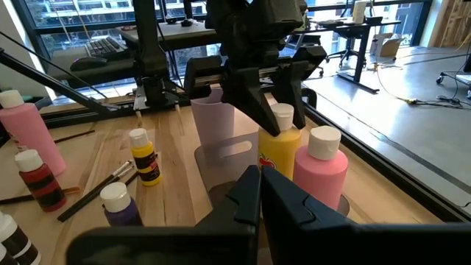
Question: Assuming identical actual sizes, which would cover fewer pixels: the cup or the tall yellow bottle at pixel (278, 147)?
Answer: The cup.

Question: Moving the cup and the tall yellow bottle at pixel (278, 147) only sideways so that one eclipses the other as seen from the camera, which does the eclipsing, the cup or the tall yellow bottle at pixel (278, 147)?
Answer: The tall yellow bottle.

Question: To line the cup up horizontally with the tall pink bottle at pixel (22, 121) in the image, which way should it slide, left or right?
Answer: Left.

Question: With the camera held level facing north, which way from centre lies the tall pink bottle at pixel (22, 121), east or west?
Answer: West.

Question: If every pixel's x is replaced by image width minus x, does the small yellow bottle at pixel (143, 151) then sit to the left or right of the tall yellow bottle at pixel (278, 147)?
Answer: Right.

